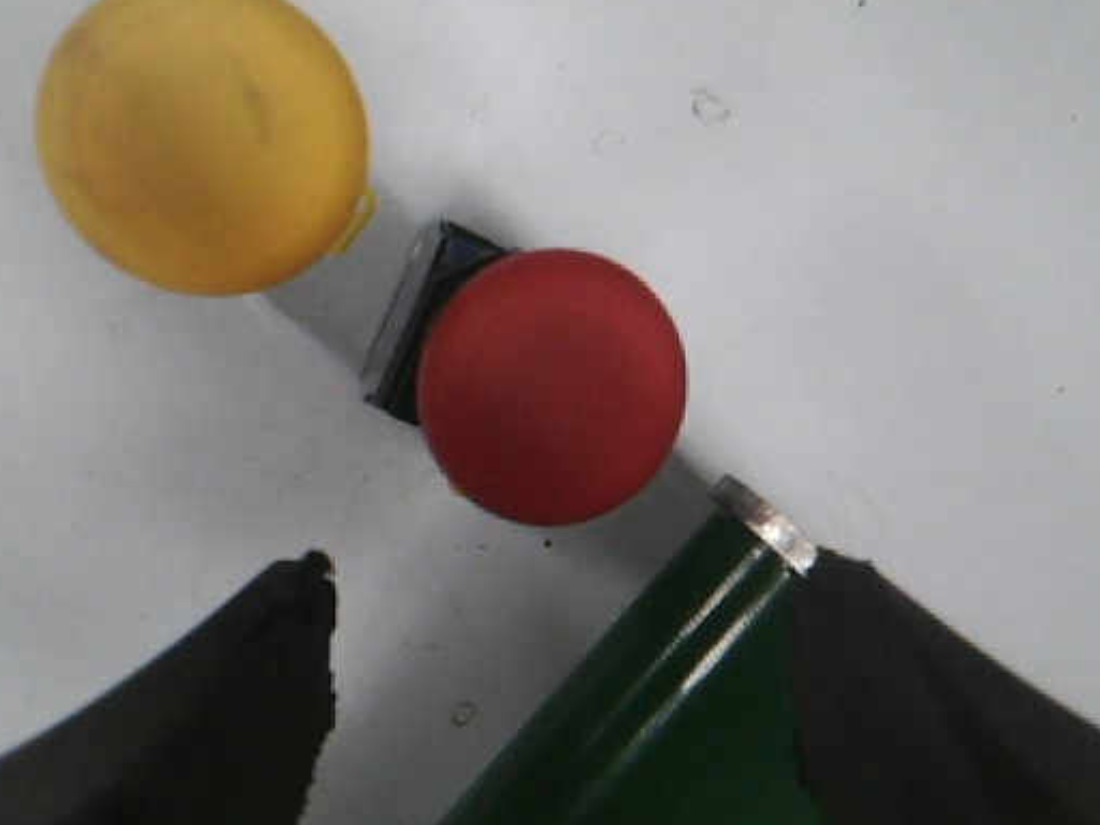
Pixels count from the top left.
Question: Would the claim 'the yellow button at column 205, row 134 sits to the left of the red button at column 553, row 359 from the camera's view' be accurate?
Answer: yes

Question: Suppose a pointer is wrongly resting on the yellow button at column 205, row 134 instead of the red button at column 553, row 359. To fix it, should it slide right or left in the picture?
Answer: right

